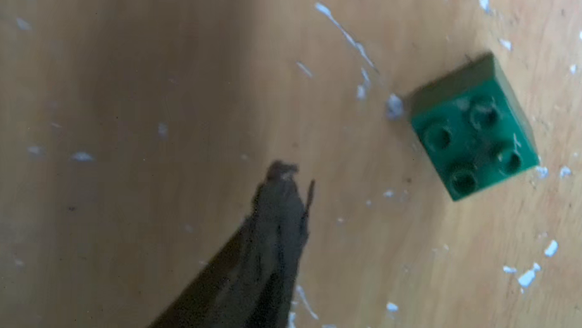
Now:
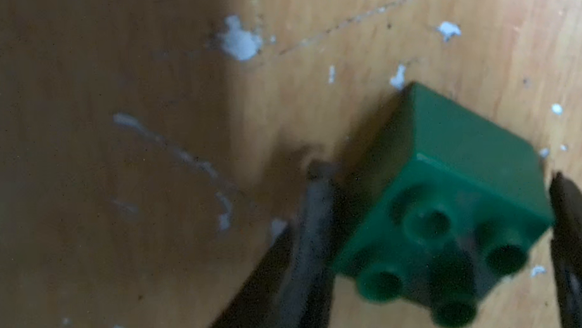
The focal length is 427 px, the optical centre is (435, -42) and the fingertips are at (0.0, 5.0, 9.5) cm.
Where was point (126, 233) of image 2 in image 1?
[301, 91]
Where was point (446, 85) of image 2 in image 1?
[513, 8]
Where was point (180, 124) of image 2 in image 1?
[352, 16]
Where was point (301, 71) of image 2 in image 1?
out of view
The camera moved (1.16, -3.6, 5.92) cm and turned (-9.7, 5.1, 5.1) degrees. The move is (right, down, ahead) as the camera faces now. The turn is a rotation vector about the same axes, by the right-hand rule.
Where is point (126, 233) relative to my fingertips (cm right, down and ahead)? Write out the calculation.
Same point in image 1: (301, 91)
Lens distortion: small
Corrected for the turn = (301, 91) rotated by (9.7, -5.1, -5.1) degrees = (273, 31)
Parallax in y = 31 - 233 = -202 px
Pixels from centre = 31 - (-42) = 73 px
Depth = (focal length * move down - pixels from centre * move ahead) / parallax = (427 * (-3.6) - 73 * 5.92) / (-202) = (-1537.2 - 432.16) / (-202) = -1969.36 / (-202) = 9.7 cm
Right of the camera ~ -7.1 cm
Down from the camera ~ 5.9 cm
From the fingertips = (right, down, depth) - fingertips = (-7.1, 5.9, 9.7) - (0.0, 5.0, 9.5) = (-7.1, 0.9, 0.2) cm
Is that point where the fingertips would close? no
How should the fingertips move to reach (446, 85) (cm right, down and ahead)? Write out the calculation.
Same point in image 1: (513, 8)
Lens distortion: small
Corrected for the turn = (513, 8) rotated by (9.7, -5.1, -5.1) degrees = (475, -70)
Parallax in y = -70 - 85 = -155 px
Pixels from centre = -70 - (-42) = -28 px
Depth = (focal length * move down - pixels from centre * move ahead) / parallax = (427 * (-3.6) - (-28) * 5.92) / (-155) = (-1537.2 - (-165.76)) / (-155) = -1371.44 / (-155) = 8.8 cm
Right of the camera = (x - centre x) * depth / focal length = (446 - 435) * 8.8 / 427 = 0.2 cm
Down from the camera = (y - centre y) * depth / focal length = (85 - (-42)) * 8.8 / 427 = 2.6 cm
From the fingertips = (right, down, depth) - fingertips = (0.2, 2.6, 8.8) - (0.0, 5.0, 9.5) = (0.2, -2.4, -0.7) cm
Is that point where the fingertips would close? no
